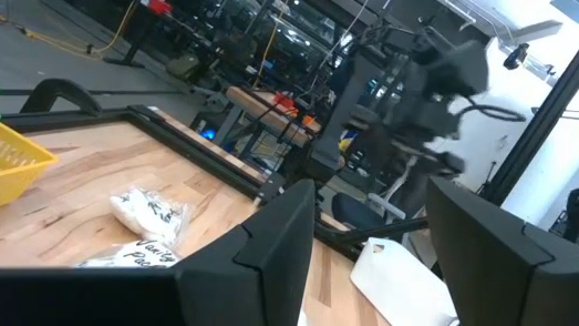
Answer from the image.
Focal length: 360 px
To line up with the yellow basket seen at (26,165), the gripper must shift left.
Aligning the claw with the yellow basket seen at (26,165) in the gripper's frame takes 31.2 cm left and 9.2 cm down.
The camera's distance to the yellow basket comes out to 33.8 cm.
